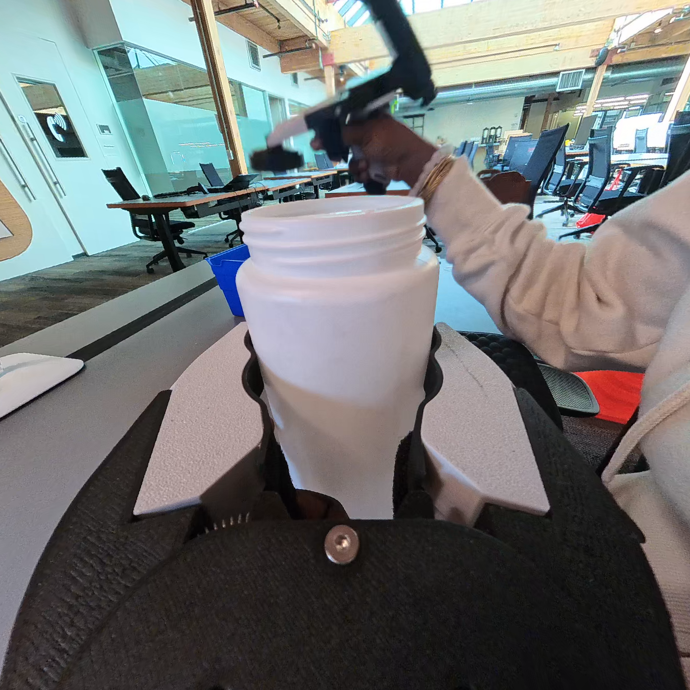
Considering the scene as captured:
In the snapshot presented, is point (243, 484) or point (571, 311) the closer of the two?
point (243, 484)

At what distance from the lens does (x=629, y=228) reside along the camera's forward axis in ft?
0.864

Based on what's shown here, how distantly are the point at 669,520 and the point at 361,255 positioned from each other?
9.52 inches

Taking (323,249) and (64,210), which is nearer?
(323,249)

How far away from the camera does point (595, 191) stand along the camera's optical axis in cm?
266.2

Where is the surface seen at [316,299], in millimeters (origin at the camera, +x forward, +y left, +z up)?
(76, 8, 12)

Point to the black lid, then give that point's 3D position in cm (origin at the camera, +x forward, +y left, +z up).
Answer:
[276,160], at (33.1, 7.8, 21.1)

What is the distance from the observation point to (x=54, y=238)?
12.360 ft

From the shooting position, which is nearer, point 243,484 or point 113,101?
point 243,484

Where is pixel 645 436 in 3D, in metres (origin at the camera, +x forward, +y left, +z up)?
(0.177, -0.184, -0.056)

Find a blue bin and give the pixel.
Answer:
[228, 276]

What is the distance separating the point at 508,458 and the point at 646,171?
3923 millimetres

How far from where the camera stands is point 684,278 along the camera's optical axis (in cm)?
23.1

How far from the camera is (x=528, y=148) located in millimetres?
4744

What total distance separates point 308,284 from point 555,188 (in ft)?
16.211

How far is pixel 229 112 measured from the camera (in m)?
3.903

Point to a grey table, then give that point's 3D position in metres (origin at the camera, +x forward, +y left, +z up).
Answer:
(74, 429), at (0.297, 0.277, -0.087)

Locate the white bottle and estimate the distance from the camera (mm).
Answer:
(337, 321), 79 mm

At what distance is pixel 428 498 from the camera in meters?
0.059

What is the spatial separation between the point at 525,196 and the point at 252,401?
223.4cm

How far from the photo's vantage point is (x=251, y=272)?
0.282 ft
